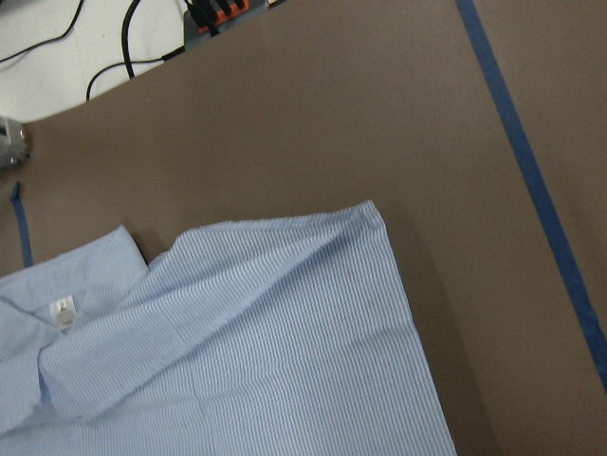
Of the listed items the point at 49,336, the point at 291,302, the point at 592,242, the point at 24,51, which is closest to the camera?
the point at 592,242

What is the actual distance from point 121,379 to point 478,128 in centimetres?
31.2

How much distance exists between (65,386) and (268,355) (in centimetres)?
17.3

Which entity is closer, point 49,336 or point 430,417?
point 430,417

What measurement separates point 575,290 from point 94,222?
0.355 meters

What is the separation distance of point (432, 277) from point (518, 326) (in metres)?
0.056

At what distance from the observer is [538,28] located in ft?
0.917

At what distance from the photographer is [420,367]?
0.273 meters

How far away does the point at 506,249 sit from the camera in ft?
0.885

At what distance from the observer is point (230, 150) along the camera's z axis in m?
0.337

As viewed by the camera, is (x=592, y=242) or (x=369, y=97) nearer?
(x=592, y=242)

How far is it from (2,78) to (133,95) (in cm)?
33.0

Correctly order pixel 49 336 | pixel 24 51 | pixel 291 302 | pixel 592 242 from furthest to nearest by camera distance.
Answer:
pixel 24 51 > pixel 49 336 > pixel 291 302 > pixel 592 242

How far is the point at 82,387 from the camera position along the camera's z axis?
1.122 feet

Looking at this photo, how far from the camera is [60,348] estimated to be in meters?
0.341

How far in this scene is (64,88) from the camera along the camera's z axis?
0.535 meters

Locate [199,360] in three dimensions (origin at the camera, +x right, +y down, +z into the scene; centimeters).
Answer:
(-7.6, 9.6, 31.6)

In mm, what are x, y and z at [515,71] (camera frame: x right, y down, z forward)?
(135, -99, 281)

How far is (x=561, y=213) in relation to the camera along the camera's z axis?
0.264 metres

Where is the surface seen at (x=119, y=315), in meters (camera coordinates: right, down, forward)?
(-0.139, 0.067, 0.329)

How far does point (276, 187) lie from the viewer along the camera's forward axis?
32.2 cm

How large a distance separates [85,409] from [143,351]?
0.078m

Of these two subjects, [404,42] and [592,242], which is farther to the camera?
[404,42]
